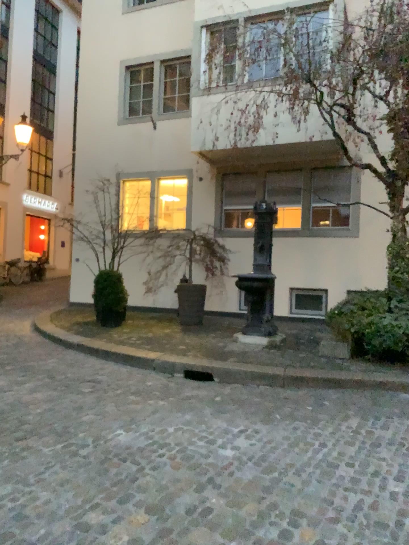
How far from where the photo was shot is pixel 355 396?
15.2 ft

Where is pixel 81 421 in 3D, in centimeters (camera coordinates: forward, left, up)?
(359, 97, -122)

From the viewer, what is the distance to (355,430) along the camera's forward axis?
11.8 ft

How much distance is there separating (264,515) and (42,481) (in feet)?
4.18

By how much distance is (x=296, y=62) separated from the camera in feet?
15.1

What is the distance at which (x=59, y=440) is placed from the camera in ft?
10.5

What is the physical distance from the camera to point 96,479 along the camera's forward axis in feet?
8.79

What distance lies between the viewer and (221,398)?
4.43 m

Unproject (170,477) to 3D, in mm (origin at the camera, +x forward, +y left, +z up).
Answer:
(2738, 200, -1264)

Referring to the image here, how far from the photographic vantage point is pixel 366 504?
8.17 ft

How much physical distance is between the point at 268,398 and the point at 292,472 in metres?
1.66

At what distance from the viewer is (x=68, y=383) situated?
4.64m

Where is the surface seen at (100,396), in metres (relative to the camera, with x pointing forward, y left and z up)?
(4.25, 0.97, -1.21)

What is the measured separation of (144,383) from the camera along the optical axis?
4832 mm

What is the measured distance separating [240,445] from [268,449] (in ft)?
0.65
